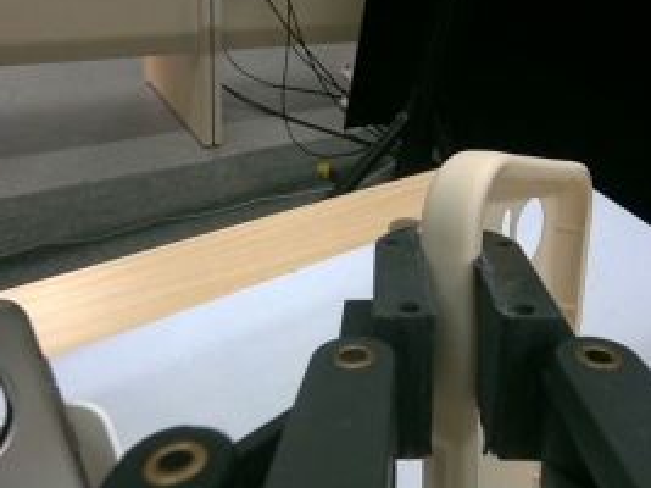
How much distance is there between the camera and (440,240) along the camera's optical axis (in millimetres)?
97

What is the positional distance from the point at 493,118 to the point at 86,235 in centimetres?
112.4

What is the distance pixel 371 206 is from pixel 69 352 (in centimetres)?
31.3

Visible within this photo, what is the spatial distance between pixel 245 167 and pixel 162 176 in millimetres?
255

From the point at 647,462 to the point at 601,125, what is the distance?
48.24 inches

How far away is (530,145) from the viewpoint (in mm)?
1280

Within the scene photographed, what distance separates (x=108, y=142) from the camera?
6.067ft

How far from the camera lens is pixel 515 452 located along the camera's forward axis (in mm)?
78

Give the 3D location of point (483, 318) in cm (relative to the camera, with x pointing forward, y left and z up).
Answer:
(8.7, -2.7, -1.3)

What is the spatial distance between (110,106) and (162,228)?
0.753 meters

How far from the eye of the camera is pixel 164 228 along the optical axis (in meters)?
1.540

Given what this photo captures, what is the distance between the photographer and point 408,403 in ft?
0.259

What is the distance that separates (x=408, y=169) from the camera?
1660 mm

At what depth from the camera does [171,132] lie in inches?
76.05

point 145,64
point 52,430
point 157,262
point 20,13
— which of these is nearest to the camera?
point 52,430

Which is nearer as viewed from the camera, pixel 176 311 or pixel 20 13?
pixel 176 311

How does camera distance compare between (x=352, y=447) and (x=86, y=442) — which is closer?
(x=352, y=447)

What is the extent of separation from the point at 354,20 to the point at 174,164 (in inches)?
30.27

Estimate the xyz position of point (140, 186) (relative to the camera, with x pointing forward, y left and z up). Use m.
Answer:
(1.671, 0.544, 0.172)

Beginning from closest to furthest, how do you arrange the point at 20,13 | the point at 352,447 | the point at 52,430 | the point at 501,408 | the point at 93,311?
1. the point at 352,447
2. the point at 501,408
3. the point at 52,430
4. the point at 93,311
5. the point at 20,13

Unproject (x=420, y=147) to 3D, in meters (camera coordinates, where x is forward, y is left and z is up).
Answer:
(1.595, -0.294, 0.295)

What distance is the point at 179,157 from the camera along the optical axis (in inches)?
71.61
